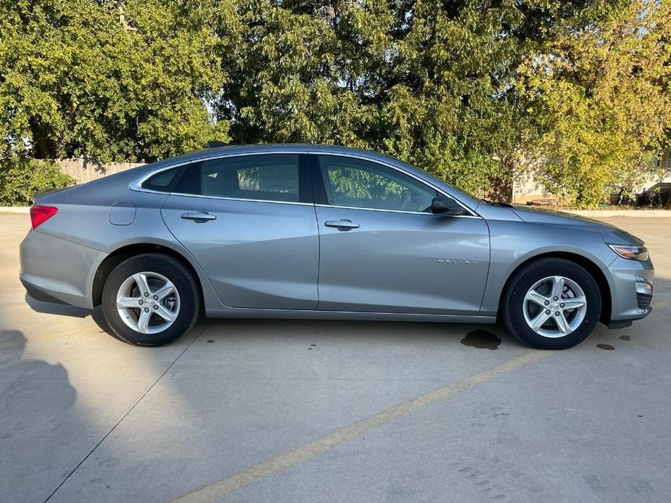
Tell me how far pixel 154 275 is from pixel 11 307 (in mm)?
2312

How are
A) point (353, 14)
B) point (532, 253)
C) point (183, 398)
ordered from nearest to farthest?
point (183, 398)
point (532, 253)
point (353, 14)

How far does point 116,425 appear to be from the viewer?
10.2 feet

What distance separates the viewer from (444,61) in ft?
41.1

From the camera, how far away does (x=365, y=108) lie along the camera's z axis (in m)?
13.2

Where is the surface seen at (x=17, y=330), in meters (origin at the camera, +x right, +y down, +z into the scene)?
(-2.84, 0.71, 4.78)

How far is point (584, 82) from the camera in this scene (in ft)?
46.6

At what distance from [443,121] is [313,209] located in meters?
9.46

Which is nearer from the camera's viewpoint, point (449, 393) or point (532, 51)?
point (449, 393)

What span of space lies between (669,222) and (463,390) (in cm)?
1259

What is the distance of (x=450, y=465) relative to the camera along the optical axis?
8.91 feet

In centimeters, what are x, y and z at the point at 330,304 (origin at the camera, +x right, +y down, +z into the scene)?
(-4, 43, 428)

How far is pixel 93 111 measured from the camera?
1491 cm

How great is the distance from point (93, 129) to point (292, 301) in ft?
42.1

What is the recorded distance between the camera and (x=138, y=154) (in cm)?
1658

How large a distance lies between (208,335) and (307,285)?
43.4 inches

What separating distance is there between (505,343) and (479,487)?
7.14 ft

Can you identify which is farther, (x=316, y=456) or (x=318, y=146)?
(x=318, y=146)

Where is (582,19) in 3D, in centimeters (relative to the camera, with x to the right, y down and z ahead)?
(602, -568, 1307)

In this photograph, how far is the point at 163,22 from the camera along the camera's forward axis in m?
14.1

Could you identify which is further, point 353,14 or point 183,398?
point 353,14

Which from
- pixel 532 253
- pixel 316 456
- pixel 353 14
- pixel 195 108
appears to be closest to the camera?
pixel 316 456

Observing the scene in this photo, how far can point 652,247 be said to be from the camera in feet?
31.3
